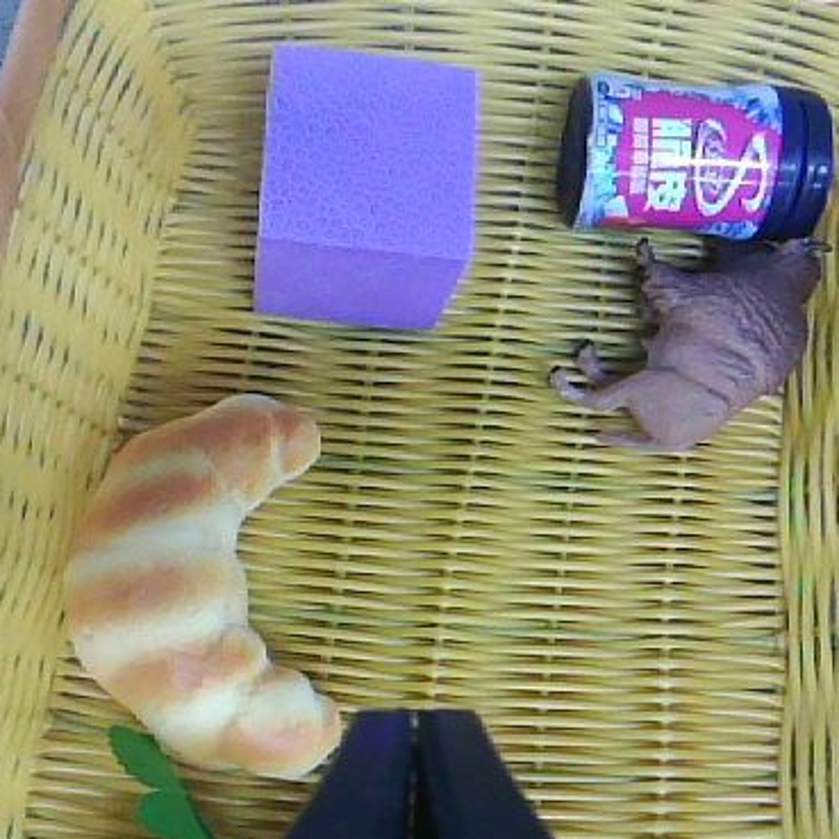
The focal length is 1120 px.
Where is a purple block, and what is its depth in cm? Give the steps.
Position in the image: (367, 198)
Endpoints: (359, 324), (380, 55)
Size in pixels = √((380 - 359)² + (324 - 55)²) = 270 px
Physical size ≈ 7.8 cm
Depth = focal length · physical size / size in pixels = 1120 · 7.8 / 270 = 32.4 cm
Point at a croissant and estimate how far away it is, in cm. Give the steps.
Position in the image: (155, 585)
Endpoints: (185, 419), (210, 766)
Size in pixels = √((210 - 185)² + (766 - 419)²) = 348 px
Physical size ≈ 9.8 cm
Depth = focal length · physical size / size in pixels = 1120 · 9.8 / 348 = 31.5 cm
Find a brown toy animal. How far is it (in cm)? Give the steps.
Position in the image: (726, 342)
Endpoints: (624, 444), (757, 244)
Size in pixels = √((757 - 624)² + (444 - 244)²) = 240 px
Physical size ≈ 7.9 cm
Depth = focal length · physical size / size in pixels = 1120 · 7.9 / 240 = 36.9 cm
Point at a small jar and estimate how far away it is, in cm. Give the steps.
Position in the image: (730, 160)
Endpoints: (563, 149), (833, 165)
Size in pixels = √((833 - 563)² + (165 - 149)²) = 270 px
Physical size ≈ 8.4 cm
Depth = focal length · physical size / size in pixels = 1120 · 8.4 / 270 = 34.8 cm
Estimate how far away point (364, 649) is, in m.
0.336
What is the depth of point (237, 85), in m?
0.368
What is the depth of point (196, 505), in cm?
30.8
